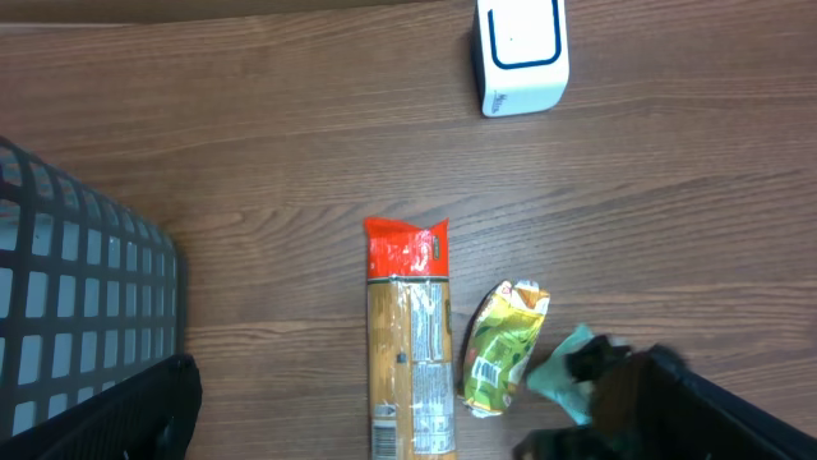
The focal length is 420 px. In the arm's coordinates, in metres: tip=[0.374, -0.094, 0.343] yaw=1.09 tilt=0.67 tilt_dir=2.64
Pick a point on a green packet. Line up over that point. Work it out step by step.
Green packet: at (512, 312)
Where the gripper would land: (404, 336)
Error right in the picture ≈ 0.105 m
Error up in the picture ≈ 0.023 m
Picture right, in the arm's axes = (cos(yaw), sin(yaw)) = (cos(1.09), sin(1.09)) = (0.462, 0.887)
Picture up, in the arm's axes = (-sin(yaw), cos(yaw)) = (-0.887, 0.462)
Move = error right × picture right + error up × picture up = 0.105 × (0.462, 0.887) + 0.023 × (-0.887, 0.462) = (0.028, 0.104) m
Target = tip + move = (0.374, -0.094) + (0.028, 0.104) = (0.402, 0.010) m
Distance to move = √(0.028² + 0.104²) = 0.108 m
Lined up before moving (within 0.02 m)? 0.108 ≥ 0.02, so no
